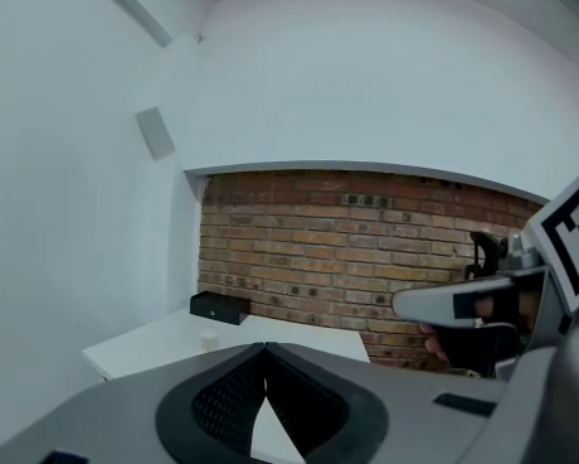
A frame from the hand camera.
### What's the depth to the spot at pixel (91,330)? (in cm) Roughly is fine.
41

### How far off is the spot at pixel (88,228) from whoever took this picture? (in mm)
445

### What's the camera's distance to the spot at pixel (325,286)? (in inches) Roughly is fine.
31

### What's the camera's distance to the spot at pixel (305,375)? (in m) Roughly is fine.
0.07

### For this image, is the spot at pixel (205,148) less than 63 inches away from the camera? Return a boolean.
True

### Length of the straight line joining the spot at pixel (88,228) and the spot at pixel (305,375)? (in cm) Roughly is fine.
80

